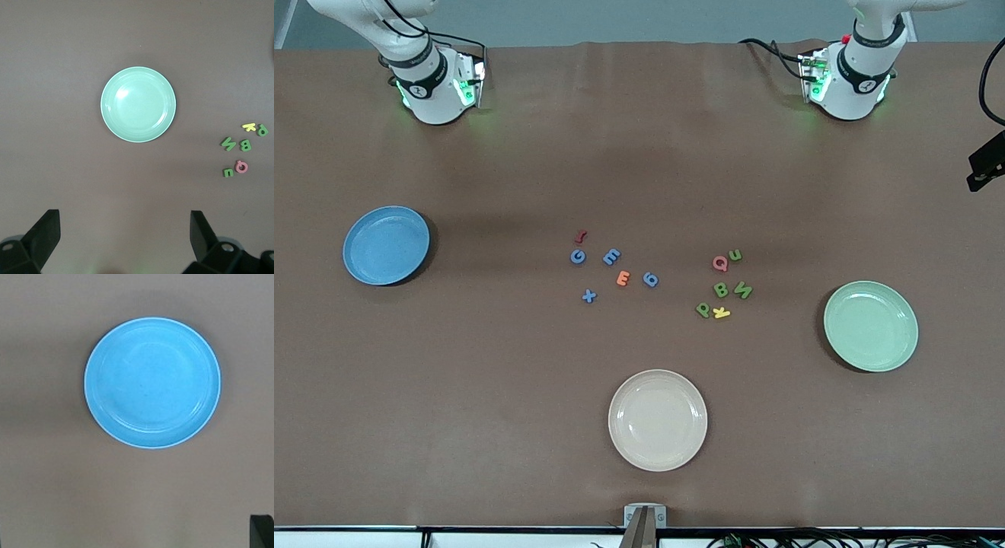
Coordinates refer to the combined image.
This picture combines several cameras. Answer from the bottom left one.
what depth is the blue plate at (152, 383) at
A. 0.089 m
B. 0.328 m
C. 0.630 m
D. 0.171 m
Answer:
C
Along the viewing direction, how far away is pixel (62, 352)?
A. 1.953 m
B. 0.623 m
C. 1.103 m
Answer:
B
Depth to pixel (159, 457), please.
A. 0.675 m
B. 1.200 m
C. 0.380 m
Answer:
A
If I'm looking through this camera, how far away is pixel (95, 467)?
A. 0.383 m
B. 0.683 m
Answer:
B
